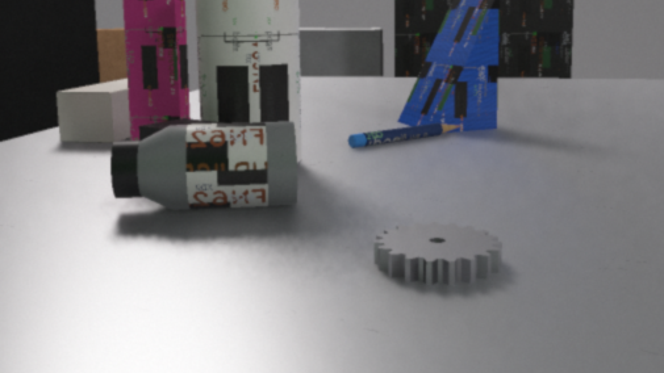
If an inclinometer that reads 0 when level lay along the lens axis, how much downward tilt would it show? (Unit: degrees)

14°.

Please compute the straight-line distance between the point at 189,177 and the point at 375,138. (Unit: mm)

217 millimetres.

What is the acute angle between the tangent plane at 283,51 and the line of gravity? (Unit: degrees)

0°.

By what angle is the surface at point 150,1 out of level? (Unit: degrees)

90°.

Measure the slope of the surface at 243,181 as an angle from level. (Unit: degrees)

79°.

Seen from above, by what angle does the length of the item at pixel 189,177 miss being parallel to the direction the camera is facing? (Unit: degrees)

84°.

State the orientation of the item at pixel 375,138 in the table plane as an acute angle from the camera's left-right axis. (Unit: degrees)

35°.

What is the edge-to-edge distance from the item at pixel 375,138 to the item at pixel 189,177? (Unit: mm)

136 millimetres.

